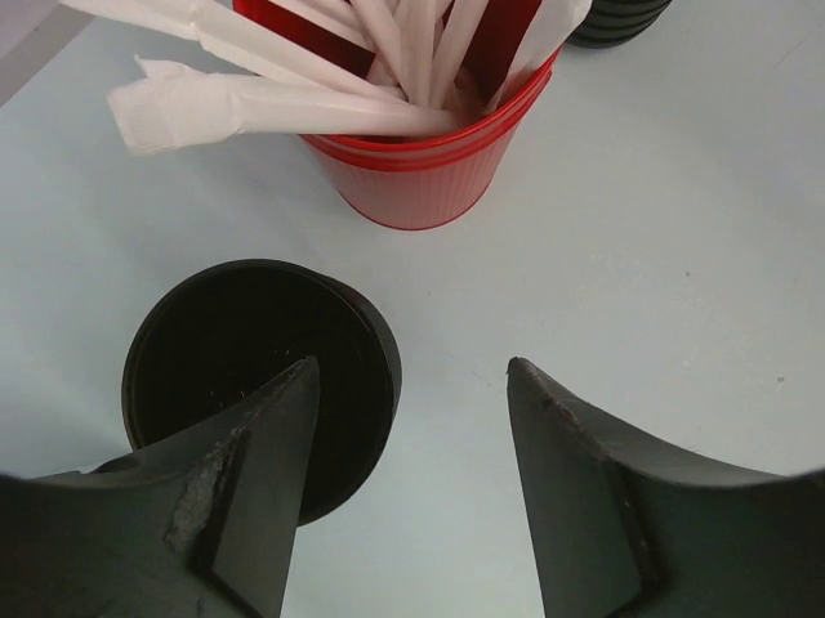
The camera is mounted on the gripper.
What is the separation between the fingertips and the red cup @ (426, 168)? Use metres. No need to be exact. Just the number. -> 0.07
